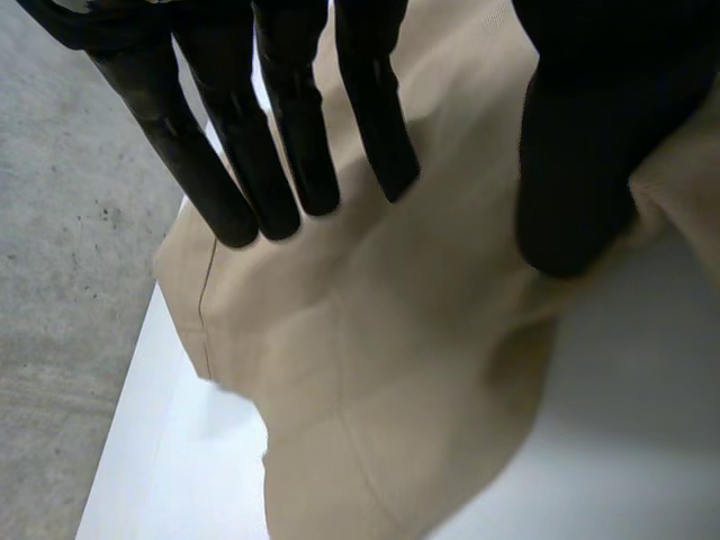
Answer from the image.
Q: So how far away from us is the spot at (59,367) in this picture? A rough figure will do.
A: 17 in.
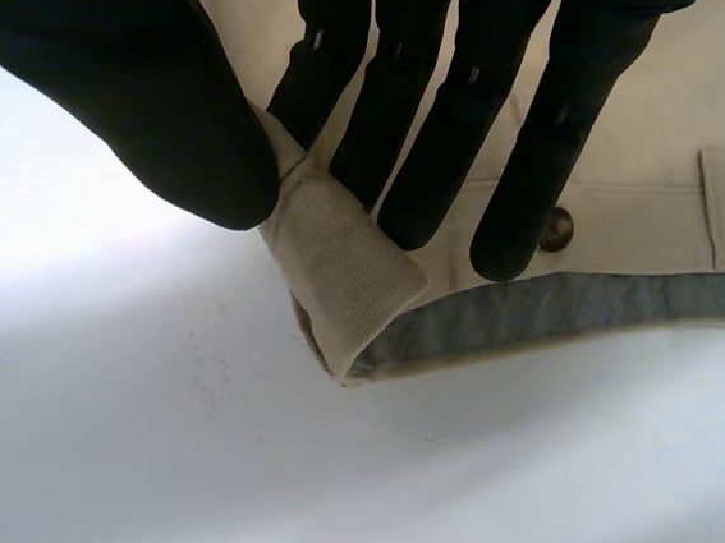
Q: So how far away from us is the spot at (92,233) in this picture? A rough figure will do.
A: 7 in.
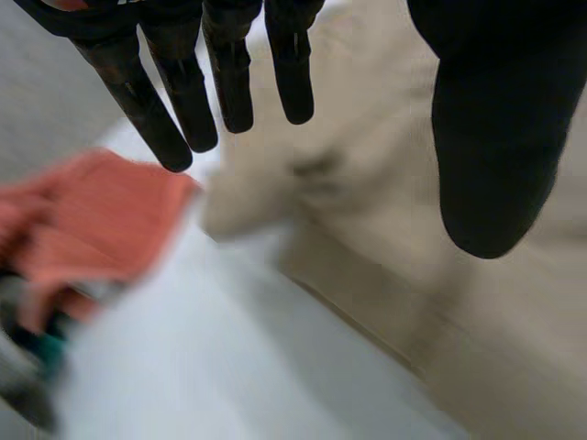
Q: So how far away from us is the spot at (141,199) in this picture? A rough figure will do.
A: 14 in.
